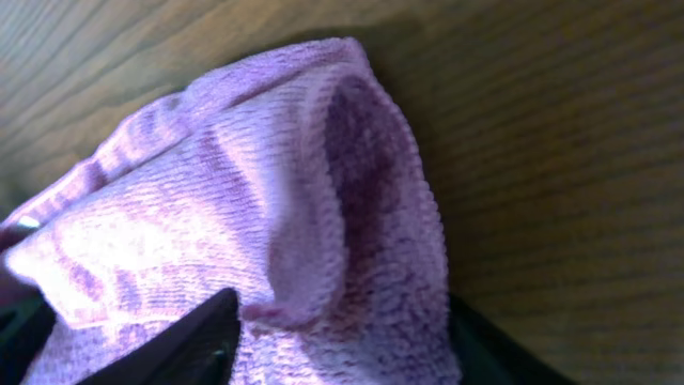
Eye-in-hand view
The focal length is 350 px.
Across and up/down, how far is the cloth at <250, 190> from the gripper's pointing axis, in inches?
The gripper should go 1.0 in to the left and 1.2 in up.

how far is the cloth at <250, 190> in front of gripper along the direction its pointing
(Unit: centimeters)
Approximately 1.8 cm.

